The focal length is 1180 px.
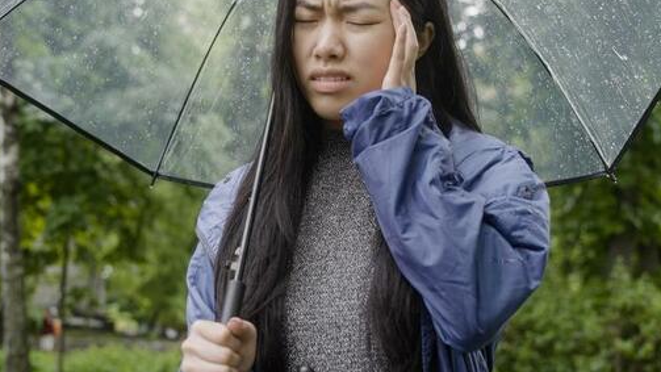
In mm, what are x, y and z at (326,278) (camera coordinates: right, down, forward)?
(-8, 177, 2284)

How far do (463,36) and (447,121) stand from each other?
0.78m

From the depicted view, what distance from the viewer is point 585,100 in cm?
302

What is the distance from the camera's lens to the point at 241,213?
2435 millimetres

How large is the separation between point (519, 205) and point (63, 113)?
53.0 inches

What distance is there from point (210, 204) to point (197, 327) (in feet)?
1.57

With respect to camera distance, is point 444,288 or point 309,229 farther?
point 309,229

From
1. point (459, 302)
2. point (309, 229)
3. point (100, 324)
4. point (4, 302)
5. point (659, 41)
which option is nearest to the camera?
point (459, 302)

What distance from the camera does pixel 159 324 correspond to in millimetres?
41052

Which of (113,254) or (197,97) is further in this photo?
(113,254)

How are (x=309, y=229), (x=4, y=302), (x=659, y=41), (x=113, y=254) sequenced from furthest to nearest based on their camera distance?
(x=113, y=254), (x=4, y=302), (x=659, y=41), (x=309, y=229)

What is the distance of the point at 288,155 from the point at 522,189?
519mm

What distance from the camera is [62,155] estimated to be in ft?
44.7

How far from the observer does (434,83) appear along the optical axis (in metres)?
2.49

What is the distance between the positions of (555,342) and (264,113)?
6.81 m

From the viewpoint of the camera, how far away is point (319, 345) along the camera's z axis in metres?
2.24

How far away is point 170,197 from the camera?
743 inches

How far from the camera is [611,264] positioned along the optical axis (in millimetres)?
12317

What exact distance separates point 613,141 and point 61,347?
15.2m

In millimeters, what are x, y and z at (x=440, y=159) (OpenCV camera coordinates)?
(197, -47, 2113)

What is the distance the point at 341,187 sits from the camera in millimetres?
2406

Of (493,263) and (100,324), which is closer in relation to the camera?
(493,263)

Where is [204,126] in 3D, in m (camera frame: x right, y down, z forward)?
(-0.34, -0.16, 3.19)
